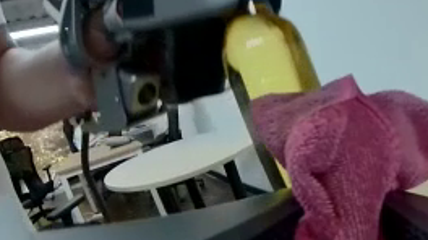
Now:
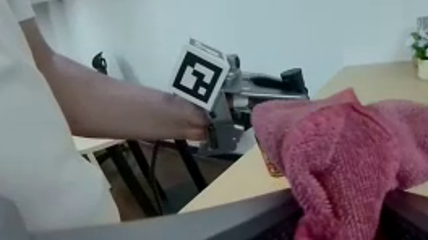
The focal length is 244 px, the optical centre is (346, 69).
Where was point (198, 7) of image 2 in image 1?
hidden
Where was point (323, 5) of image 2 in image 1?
[394, 42]
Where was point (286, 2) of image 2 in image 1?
[351, 40]
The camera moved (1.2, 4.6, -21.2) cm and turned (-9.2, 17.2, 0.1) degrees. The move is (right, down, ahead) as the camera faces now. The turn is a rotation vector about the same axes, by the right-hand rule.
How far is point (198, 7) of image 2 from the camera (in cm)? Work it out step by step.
Match in image 1: hidden, so can't triangulate
Depth by eye ≈ 150.6 cm
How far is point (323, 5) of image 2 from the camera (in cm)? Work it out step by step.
Match in image 1: (394, 42)
Lens distortion: small
Corrected for the turn = (394, 42) rotated by (9.2, -17.2, -0.1) degrees = (320, 2)
Shift in x = 320 - 323 = -3 px, too small to triangulate
Depth by eye ≈ 122.5 cm
